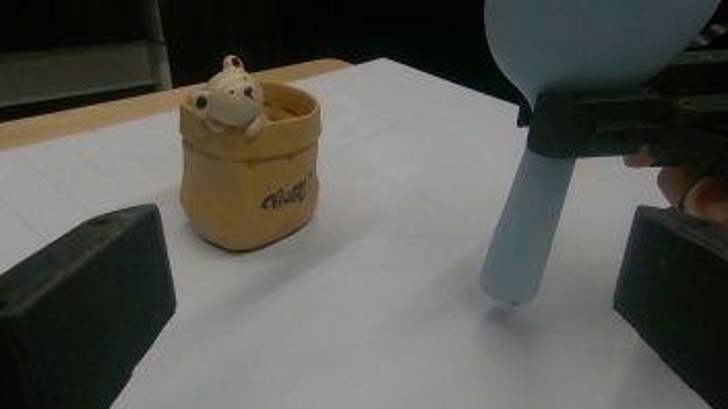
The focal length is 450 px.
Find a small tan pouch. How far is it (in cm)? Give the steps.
Location: (249, 172)
Endpoints: (250, 73), (250, 248)
Apparent span = 248 - 73 = 175 px
Actual span: about 9.7 cm
Depth = focal length * actual span / apparent span = 450 * 9.7 / 175 = 24.9 cm
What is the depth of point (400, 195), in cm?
34.4
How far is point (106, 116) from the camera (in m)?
0.428
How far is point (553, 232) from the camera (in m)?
0.199
